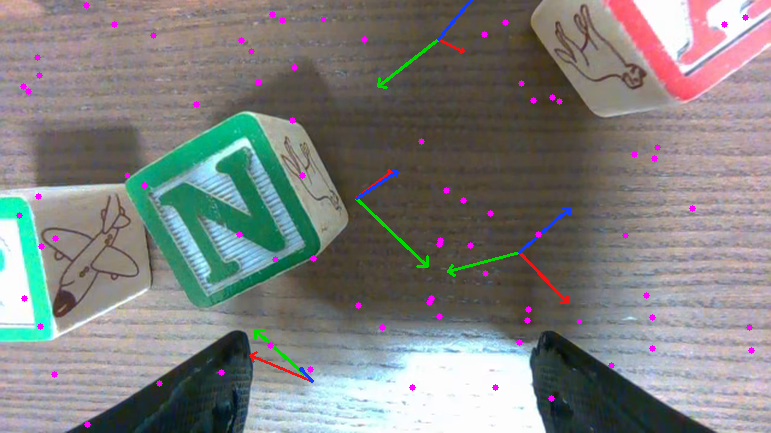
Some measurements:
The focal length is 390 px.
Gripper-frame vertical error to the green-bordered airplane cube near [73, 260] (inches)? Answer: up 1.1
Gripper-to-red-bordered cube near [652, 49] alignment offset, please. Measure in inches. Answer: right 1.7, then up 2.7
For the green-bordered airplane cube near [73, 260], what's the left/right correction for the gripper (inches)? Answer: left 2.6
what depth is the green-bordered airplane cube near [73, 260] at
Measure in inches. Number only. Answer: 3.2
